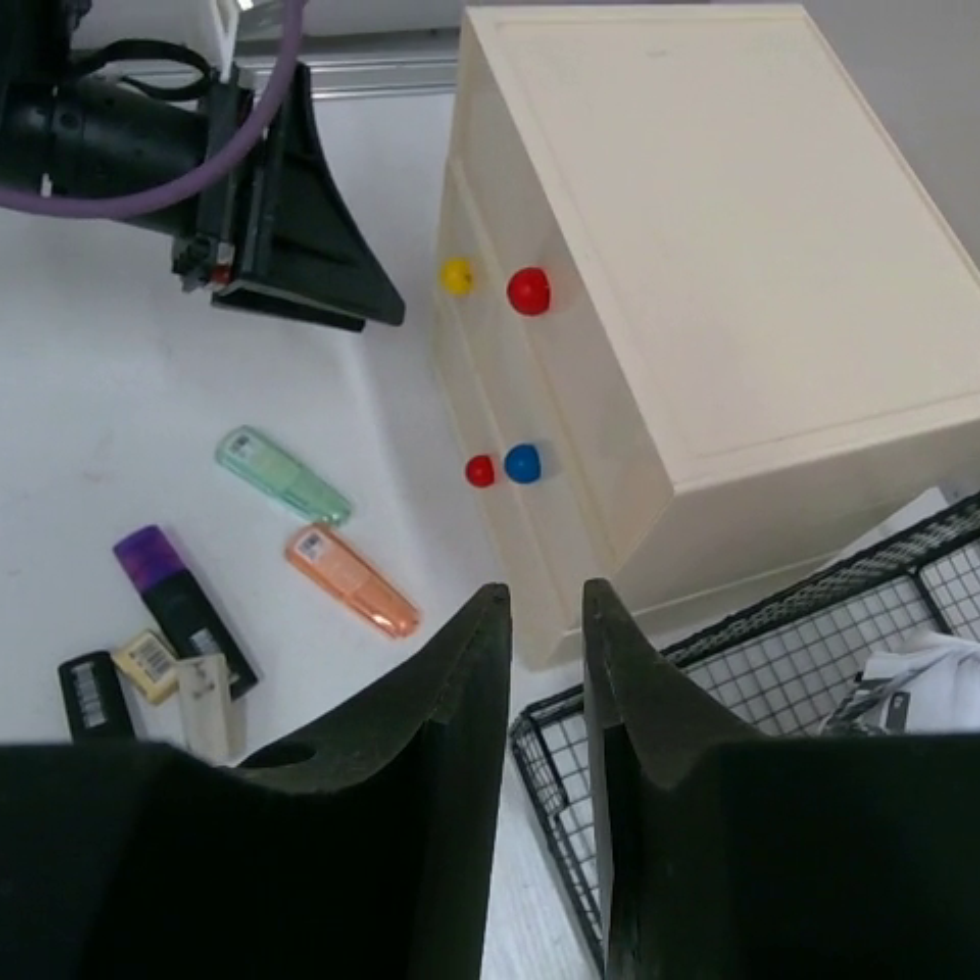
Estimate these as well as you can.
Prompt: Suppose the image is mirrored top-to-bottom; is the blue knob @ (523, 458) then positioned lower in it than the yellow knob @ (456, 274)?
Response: no

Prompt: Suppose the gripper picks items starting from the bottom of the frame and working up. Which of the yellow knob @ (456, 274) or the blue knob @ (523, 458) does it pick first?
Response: the blue knob

